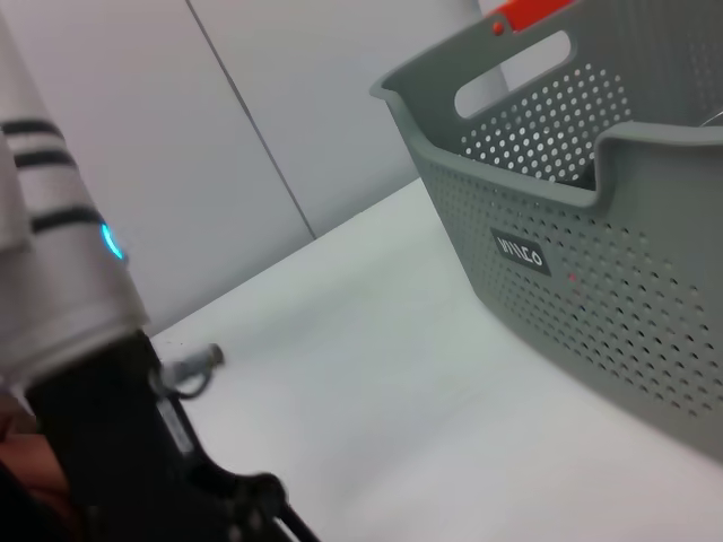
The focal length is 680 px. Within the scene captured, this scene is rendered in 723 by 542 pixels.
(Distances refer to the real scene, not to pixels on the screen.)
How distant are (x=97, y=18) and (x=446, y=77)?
0.39m

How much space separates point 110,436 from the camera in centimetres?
29.6

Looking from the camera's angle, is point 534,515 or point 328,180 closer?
point 534,515

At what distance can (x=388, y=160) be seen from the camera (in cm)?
88.4

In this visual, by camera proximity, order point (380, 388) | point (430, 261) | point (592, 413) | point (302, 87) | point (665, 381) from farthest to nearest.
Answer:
point (302, 87) > point (430, 261) > point (380, 388) > point (592, 413) > point (665, 381)

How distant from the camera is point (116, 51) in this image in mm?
720

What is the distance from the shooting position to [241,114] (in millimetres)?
793

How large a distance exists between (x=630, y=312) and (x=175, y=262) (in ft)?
1.98

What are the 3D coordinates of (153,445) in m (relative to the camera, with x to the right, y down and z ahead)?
(-0.093, 0.074, 0.297)

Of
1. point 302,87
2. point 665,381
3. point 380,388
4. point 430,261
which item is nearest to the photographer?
point 665,381

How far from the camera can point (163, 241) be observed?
2.634ft

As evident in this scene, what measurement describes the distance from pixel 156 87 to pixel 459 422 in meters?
0.51

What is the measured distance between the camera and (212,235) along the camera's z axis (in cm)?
82.5

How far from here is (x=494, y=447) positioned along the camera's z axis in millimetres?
423

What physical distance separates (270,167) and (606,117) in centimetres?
40.2

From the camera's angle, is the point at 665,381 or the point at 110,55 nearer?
the point at 665,381

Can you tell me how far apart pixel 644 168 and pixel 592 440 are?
194mm

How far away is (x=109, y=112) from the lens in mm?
736

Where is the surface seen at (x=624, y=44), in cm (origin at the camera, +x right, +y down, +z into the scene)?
(20.8, -18.6, 56.2)

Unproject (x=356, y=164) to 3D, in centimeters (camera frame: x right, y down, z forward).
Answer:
(-1.6, -13.9, 87.0)

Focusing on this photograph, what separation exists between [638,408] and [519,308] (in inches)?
4.04

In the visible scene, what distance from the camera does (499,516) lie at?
1.242ft

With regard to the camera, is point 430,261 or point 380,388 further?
point 430,261
